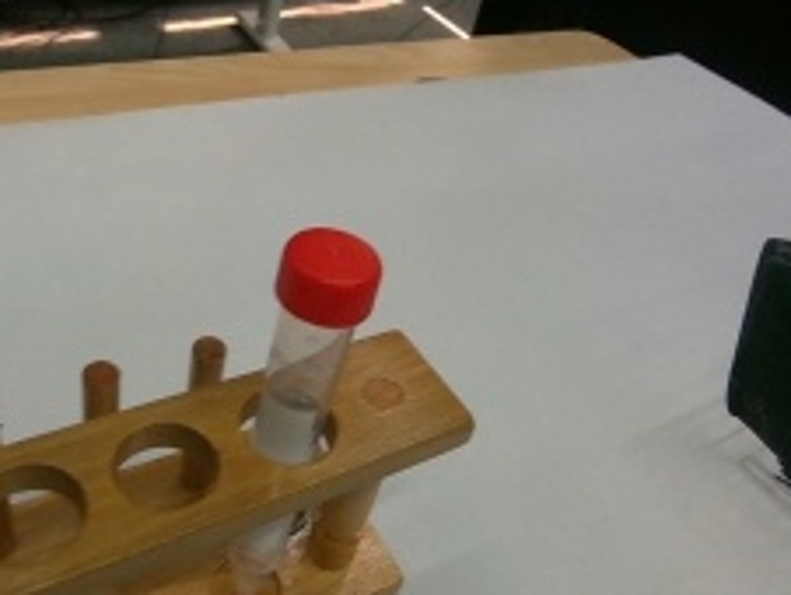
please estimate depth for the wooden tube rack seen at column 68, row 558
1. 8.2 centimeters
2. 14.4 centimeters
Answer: 2
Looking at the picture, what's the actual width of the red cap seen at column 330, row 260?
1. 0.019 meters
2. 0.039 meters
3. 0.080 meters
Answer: 1
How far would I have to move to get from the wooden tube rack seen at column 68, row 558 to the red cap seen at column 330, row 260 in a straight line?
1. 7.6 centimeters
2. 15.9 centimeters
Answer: 1
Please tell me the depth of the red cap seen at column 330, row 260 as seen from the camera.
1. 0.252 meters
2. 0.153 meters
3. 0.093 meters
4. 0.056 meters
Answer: 2
